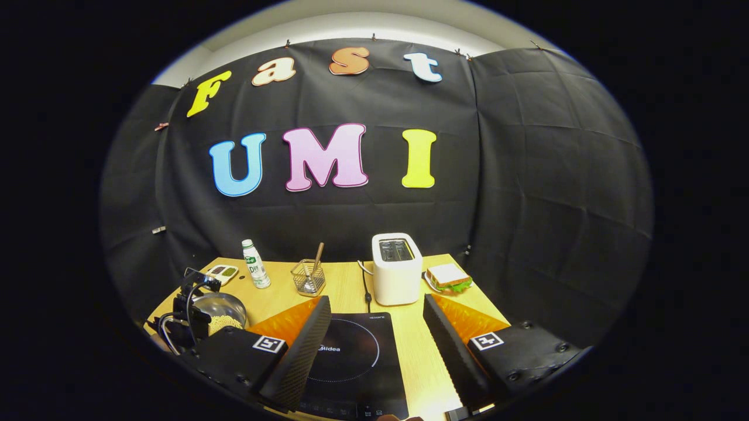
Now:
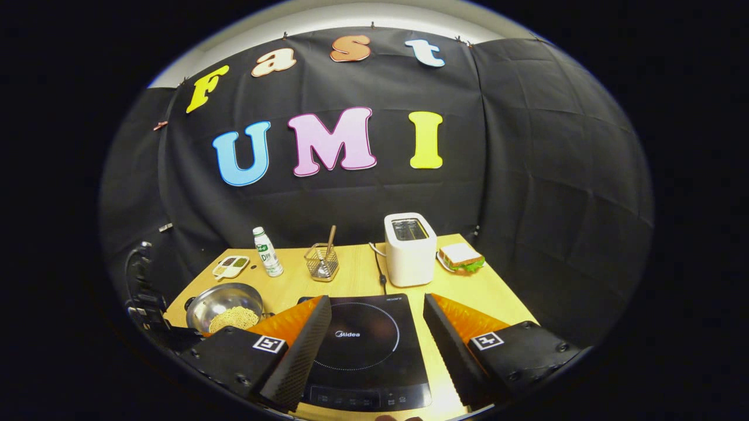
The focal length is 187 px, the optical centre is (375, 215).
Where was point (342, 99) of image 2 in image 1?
[337, 114]
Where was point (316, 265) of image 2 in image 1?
[302, 281]
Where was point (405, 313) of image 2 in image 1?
[387, 331]
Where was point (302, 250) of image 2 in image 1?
[289, 264]
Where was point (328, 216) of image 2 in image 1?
[317, 232]
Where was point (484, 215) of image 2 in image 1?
[476, 234]
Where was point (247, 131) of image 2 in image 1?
[243, 141]
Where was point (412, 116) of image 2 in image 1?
[406, 133]
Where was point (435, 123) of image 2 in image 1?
[428, 141]
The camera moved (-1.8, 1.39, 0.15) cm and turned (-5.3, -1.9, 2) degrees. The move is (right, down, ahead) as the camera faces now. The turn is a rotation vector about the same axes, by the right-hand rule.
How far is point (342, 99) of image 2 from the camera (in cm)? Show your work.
In image 1: (337, 114)
Lens distortion: too large to triangulate
Estimated depth ≈ 66.8 cm
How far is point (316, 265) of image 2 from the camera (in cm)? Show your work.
In image 1: (302, 281)
Lens distortion: too large to triangulate
Estimated depth ≈ 53.5 cm
